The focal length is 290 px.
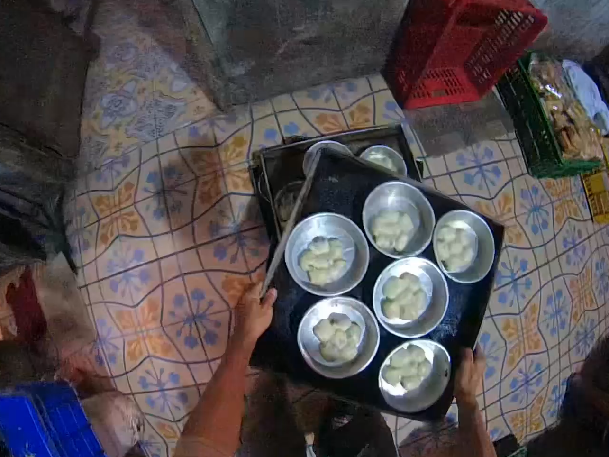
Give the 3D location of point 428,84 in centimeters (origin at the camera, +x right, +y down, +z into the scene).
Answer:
(52.0, -61.9, 105.2)

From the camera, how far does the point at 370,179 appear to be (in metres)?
0.66

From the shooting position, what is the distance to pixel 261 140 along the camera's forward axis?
3.451 ft

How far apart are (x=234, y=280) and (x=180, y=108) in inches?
29.27

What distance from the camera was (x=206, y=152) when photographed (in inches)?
41.14

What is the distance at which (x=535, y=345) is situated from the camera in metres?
0.89

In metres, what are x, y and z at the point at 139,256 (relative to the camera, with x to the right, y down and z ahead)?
(-0.632, 0.098, 0.984)

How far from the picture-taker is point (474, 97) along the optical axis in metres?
1.05

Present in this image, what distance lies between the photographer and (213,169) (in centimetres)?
103.1

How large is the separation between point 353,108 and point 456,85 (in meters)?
0.51

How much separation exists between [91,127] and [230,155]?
30.53 inches

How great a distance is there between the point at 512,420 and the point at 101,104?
7.958 ft

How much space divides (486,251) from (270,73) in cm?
89.8

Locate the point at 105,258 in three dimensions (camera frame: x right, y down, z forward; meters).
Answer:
(-0.805, 0.106, 0.977)

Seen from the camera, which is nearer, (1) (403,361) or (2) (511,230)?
(1) (403,361)

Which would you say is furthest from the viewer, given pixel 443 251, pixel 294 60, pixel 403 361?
pixel 294 60

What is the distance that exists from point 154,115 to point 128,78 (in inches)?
13.30

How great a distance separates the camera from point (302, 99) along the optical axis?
1.06 meters

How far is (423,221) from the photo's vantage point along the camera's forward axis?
58.9cm

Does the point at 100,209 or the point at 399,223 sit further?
the point at 100,209

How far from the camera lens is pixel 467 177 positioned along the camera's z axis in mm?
1022

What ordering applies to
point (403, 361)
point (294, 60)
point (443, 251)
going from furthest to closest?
point (294, 60)
point (443, 251)
point (403, 361)

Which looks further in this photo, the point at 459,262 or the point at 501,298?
the point at 501,298
